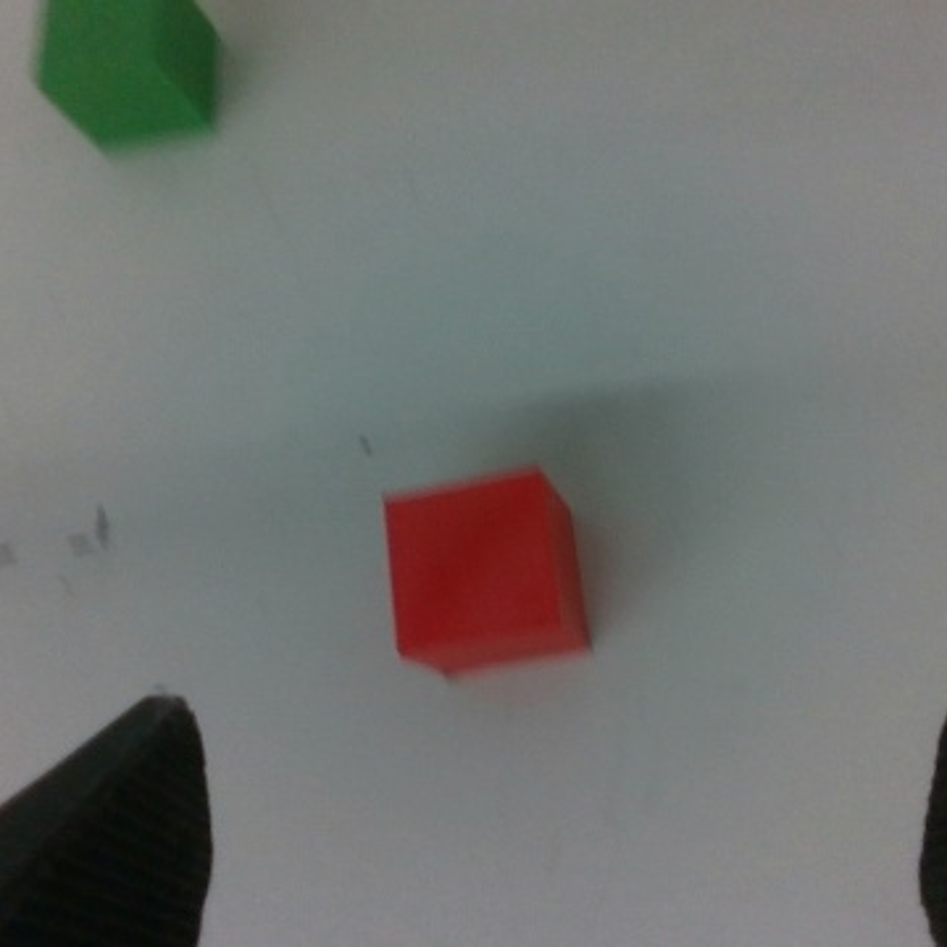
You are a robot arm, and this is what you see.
[request] With y measured upward from the image's bottom edge, is the y of the red cube at (485, 574) less than the y of the green cube at (127, 56)?
[reply] Yes
[request] To tow the green cube at (127, 56) farther from the red cube at (485, 574), which way should the robot drag it, left or right?
[reply] Left
[request] Which side of the red cube at (485, 574) is the inner side, facing the green cube at (127, 56), in the image, left or right?
[reply] Left
